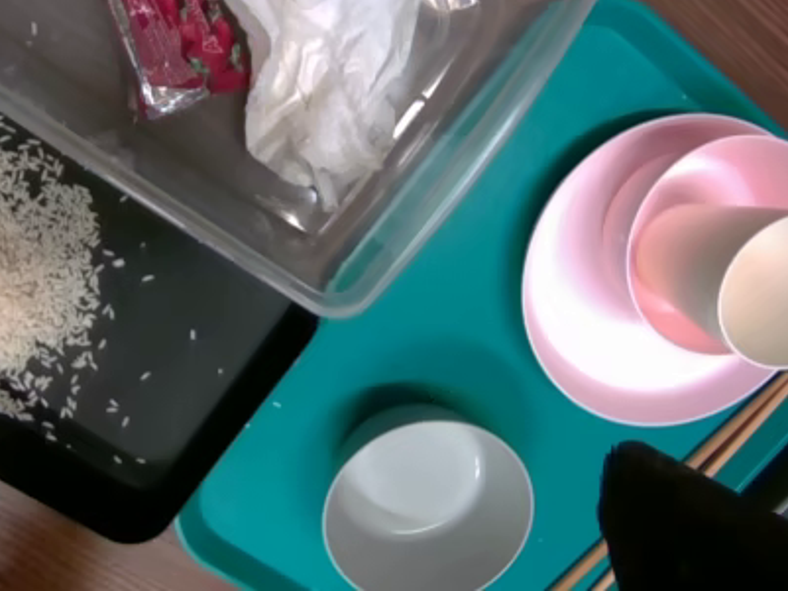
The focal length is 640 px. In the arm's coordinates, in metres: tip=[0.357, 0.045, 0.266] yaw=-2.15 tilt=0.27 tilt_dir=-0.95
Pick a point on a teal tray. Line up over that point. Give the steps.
Teal tray: at (435, 342)
Where the gripper would land: (250, 201)
Error right in the picture: about 0.110 m
Error up in the picture: about -0.087 m
Picture right, in the arm's axes = (cos(yaw), sin(yaw)) = (cos(-2.15), sin(-2.15)) = (-0.547, -0.837)
Picture up, in the arm's axes = (-sin(yaw), cos(yaw)) = (0.837, -0.547)
Move = error right * picture right + error up * picture up = 0.110 * (-0.547, -0.837) + (-0.087) * (0.837, -0.547) = (-0.133, -0.044) m
Goal = tip + move = (0.357, 0.045) + (-0.133, -0.044) = (0.224, 0.001) m
Length of the move = sqrt((-0.133)^2 + (-0.044)^2) = 0.140 m
Lined up already (within 0.02 m)? 0.140 >= 0.02, so no
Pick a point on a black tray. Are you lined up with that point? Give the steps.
Black tray: at (124, 501)
Where the gripper would land: (250, 201)
Error right in the picture: about -0.078 m
Error up in the picture: about -0.184 m
Picture right, in the arm's axes = (cos(yaw), sin(yaw)) = (cos(-2.15), sin(-2.15)) = (-0.547, -0.837)
Picture up, in the arm's axes = (-sin(yaw), cos(yaw)) = (0.837, -0.547)
Move = error right * picture right + error up * picture up = -0.078 * (-0.547, -0.837) + (-0.184) * (0.837, -0.547) = (-0.111, 0.166) m
Goal = tip + move = (0.357, 0.045) + (-0.111, 0.166) = (0.246, 0.211) m
Length of the move = sqrt((-0.111)^2 + 0.166^2) = 0.200 m
Lined up (within 0.02 m)? 0.200 >= 0.02, so no
